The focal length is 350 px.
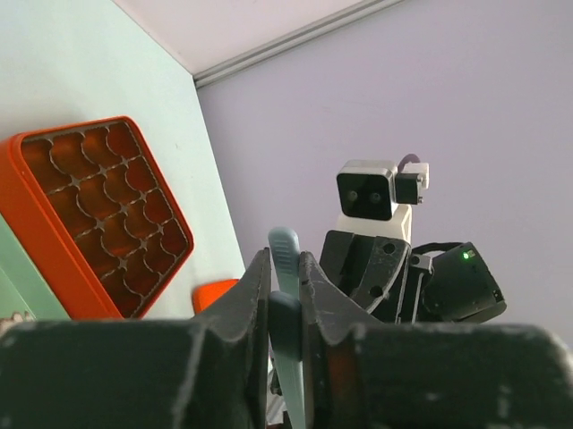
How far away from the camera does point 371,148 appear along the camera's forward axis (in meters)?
0.801

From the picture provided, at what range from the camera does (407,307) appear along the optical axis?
24.4 cm

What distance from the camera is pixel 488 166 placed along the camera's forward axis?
2.465ft

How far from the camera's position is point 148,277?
370 mm

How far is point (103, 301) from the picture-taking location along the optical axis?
0.290 meters

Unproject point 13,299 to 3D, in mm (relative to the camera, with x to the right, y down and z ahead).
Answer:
(-214, 64, 269)

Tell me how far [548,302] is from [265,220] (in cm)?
63.0

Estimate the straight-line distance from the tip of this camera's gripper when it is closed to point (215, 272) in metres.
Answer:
0.502

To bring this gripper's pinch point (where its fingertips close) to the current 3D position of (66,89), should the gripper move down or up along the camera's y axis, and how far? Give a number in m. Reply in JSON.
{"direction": "up", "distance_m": 0.168}

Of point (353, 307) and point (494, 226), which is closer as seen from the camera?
point (353, 307)

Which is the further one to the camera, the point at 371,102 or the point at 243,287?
the point at 371,102

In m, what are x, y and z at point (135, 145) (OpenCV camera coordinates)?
(-0.186, -0.087, 0.419)

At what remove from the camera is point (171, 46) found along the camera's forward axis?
29.67 inches

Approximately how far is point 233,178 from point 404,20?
54.6 centimetres

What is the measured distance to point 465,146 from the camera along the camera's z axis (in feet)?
2.502

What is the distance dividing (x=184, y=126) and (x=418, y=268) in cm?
59.8

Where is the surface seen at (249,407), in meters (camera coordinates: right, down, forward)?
(-0.008, 0.037, 0.066)

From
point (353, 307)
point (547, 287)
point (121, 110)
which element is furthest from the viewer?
point (547, 287)

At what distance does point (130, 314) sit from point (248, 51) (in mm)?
727

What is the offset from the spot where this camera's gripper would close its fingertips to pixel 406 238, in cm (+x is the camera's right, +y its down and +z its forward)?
(8.9, -0.2, 11.1)

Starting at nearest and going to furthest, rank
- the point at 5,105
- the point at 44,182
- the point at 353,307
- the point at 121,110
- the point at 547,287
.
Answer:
the point at 353,307
the point at 44,182
the point at 5,105
the point at 121,110
the point at 547,287

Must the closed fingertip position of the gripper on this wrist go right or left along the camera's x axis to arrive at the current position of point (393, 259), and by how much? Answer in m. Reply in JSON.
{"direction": "right", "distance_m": 0.071}

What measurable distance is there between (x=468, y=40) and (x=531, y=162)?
302 mm

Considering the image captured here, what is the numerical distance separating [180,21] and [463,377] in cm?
80.8

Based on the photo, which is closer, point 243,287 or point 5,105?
point 243,287

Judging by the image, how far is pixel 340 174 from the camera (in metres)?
0.269

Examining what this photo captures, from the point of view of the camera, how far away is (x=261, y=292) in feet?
0.322
